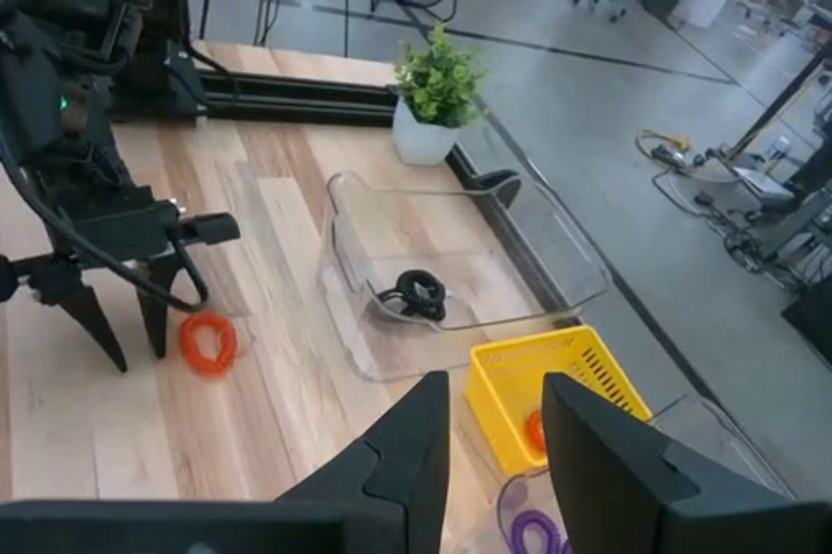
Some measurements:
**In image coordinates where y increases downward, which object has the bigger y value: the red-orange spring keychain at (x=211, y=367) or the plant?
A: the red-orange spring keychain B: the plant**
A

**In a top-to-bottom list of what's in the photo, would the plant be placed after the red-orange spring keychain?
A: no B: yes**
A

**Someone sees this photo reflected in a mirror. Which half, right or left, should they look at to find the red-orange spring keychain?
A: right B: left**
A

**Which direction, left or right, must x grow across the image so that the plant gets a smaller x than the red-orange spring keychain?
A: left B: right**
A

